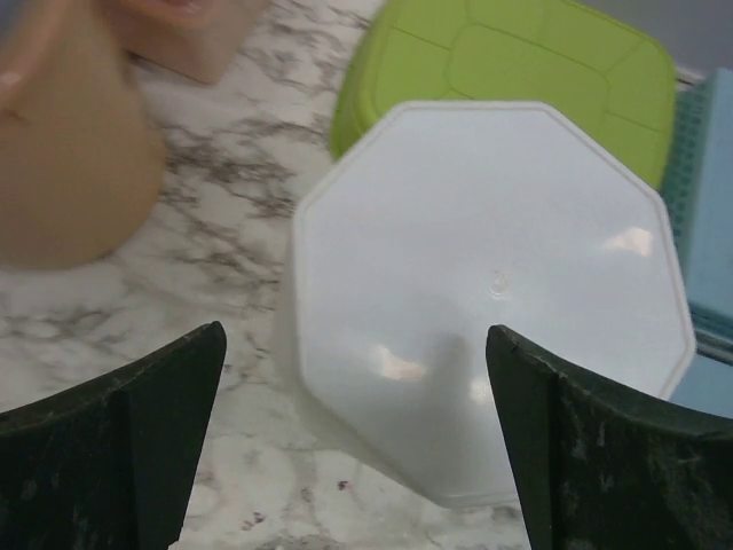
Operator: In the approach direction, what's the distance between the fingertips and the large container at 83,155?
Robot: 171 mm
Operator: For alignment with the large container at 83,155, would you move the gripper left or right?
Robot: left
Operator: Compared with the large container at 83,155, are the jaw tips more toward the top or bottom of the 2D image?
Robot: bottom
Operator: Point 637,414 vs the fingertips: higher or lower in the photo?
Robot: lower
